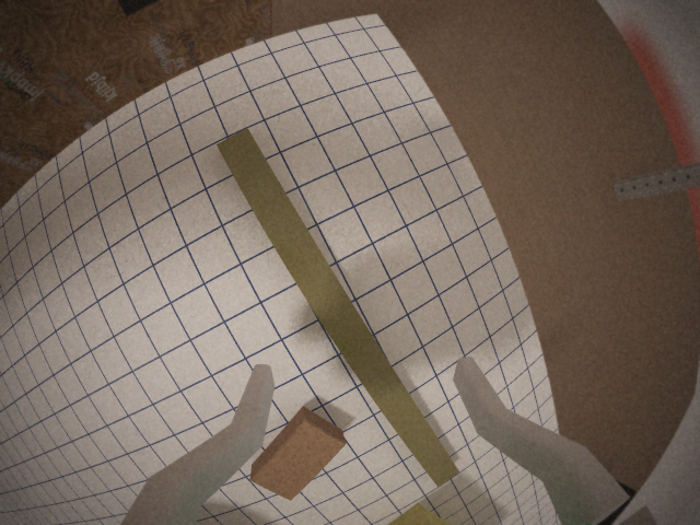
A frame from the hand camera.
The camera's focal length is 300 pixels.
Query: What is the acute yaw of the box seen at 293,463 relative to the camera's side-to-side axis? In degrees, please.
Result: approximately 51°
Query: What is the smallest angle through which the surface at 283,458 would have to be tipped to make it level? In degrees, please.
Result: approximately 0°
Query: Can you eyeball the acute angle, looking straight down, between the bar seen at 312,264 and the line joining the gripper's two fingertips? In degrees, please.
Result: approximately 59°
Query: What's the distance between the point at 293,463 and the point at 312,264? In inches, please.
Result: approximately 4 inches
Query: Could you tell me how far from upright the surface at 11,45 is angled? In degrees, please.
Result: approximately 0°
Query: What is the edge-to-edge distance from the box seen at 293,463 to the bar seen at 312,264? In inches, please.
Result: approximately 1 inch
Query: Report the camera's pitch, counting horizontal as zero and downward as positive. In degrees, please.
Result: approximately 78°
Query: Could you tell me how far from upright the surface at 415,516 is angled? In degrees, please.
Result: approximately 0°
